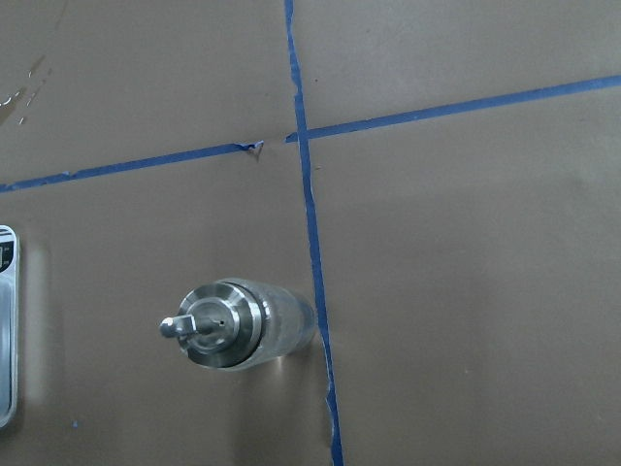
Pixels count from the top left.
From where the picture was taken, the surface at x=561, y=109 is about 42 cm away.
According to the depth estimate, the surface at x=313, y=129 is 46 cm from the camera.
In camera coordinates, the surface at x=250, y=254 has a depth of 45 cm.
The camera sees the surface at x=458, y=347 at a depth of 40 cm.
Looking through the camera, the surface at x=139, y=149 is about 49 cm away.
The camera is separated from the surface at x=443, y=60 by 45 cm.
